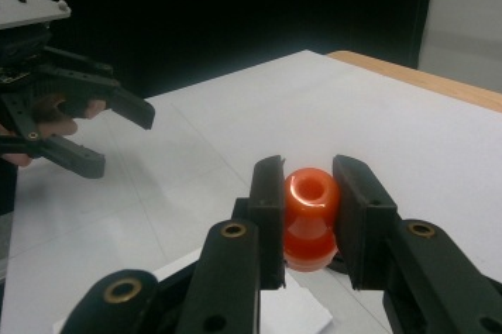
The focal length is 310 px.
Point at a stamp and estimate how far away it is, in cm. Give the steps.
Location: (309, 219)
Edges: (310, 271), (312, 168)
Size in pixels = √((312 − 310)² + (271 − 168)²) = 103 px
Real size ≈ 3.2 cm
Distance = focal length × real size ÷ size in pixels = 310 × 3.2 ÷ 103 = 9.6 cm
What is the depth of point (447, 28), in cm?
150.7
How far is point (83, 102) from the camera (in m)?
0.274
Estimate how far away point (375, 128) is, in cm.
35.8
